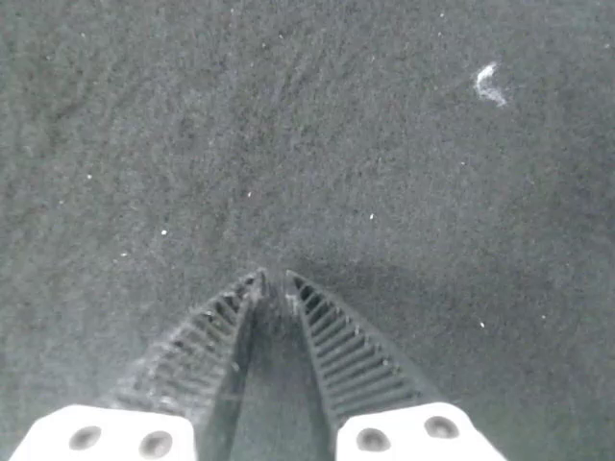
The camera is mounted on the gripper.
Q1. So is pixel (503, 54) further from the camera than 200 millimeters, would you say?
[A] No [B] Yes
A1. [A]

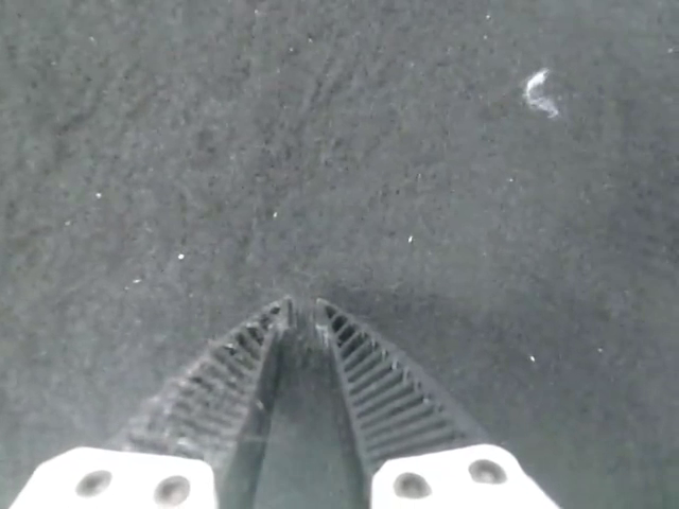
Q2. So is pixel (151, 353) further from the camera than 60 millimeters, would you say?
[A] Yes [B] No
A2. [A]

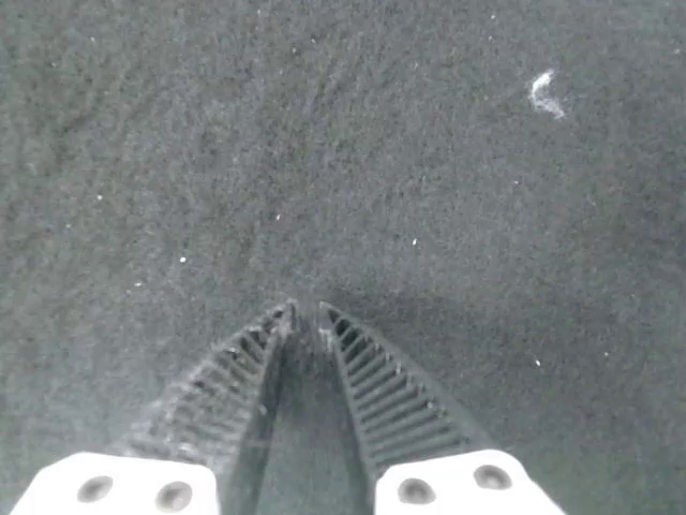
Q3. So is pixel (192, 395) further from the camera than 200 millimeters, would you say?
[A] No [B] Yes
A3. [A]

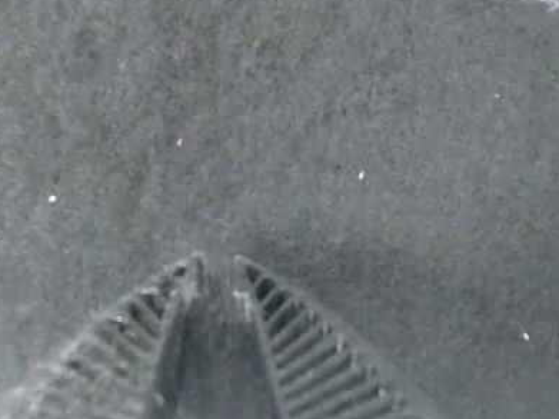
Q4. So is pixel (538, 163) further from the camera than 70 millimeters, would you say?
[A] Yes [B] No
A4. [A]

